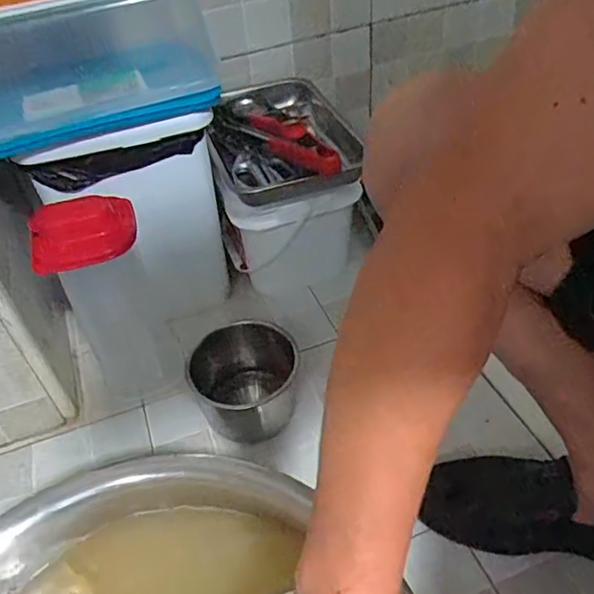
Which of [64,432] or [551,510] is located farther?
[64,432]

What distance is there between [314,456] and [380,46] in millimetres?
717

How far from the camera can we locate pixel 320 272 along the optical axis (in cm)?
89.3

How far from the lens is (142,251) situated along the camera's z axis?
793 millimetres

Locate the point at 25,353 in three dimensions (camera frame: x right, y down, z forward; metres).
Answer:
(-0.323, 0.067, 0.655)

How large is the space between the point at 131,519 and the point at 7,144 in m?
0.42

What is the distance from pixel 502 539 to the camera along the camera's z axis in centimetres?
60.3

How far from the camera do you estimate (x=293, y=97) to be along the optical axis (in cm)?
95.3

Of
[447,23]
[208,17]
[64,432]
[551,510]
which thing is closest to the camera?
[551,510]

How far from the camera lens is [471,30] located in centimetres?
102.8

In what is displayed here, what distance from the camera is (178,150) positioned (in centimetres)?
69.0

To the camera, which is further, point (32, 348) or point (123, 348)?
point (123, 348)

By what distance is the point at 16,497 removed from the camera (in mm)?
684

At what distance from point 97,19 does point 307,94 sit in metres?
0.45

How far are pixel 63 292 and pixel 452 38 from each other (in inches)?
32.40

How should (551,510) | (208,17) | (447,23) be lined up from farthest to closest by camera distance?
(447,23) > (208,17) > (551,510)

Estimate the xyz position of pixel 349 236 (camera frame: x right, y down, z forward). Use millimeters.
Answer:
(82, -95, 862)

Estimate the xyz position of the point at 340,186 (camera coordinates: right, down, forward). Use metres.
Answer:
(0.062, -0.157, 0.783)

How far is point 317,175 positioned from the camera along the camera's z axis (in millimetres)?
749

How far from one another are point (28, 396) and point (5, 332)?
0.359 feet

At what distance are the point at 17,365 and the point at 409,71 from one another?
2.745 ft

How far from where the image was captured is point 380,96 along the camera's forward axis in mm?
1037
